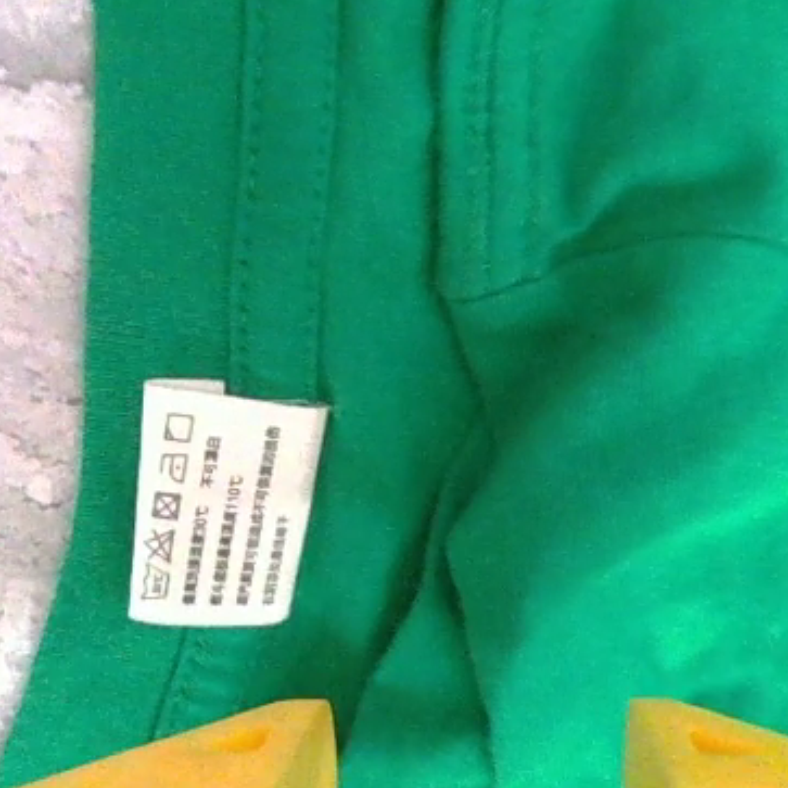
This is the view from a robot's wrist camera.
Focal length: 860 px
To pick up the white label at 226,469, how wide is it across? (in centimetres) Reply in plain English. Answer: About 2.1 centimetres.
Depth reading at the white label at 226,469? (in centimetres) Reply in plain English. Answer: 10.5 centimetres.
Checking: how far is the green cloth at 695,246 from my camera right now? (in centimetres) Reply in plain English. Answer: Roughly 11.1 centimetres.
